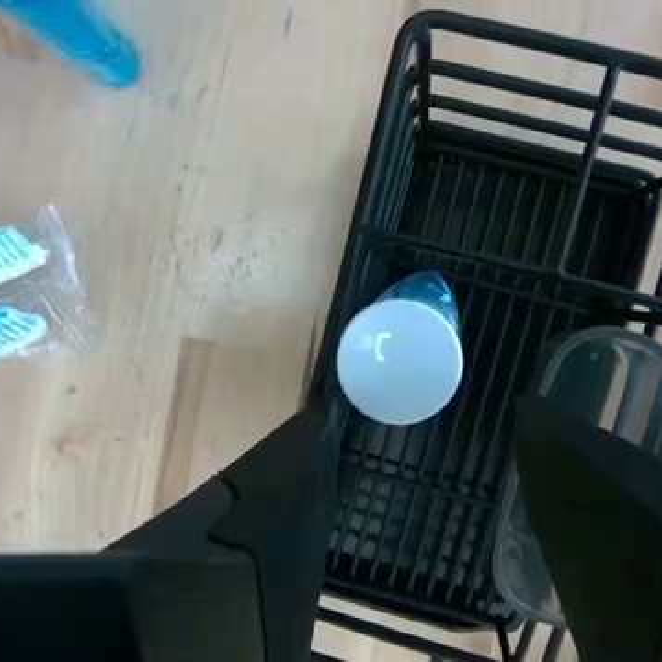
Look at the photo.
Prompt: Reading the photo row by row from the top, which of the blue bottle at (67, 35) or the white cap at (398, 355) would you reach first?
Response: the blue bottle

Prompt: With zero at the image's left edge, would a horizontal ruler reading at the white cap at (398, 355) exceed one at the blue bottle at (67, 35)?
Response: yes

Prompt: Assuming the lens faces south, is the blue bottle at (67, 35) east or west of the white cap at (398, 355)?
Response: east

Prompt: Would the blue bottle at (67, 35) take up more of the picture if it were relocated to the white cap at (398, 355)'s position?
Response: yes

